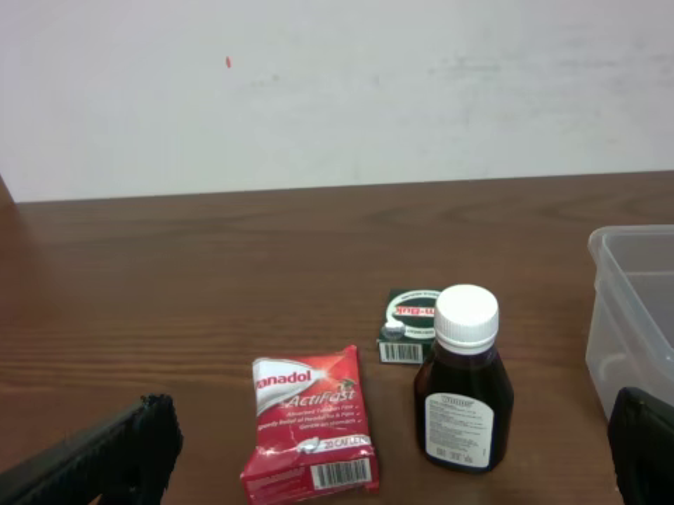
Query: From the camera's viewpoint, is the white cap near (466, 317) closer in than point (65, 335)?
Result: Yes.
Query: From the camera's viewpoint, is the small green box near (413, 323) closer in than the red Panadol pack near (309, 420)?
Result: No.
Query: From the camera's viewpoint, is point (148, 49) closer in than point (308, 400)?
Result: No.
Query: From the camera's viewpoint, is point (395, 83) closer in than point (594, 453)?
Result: No.
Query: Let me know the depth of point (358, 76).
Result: About 54.9 centimeters.
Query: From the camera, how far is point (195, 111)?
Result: About 59.6 centimeters.
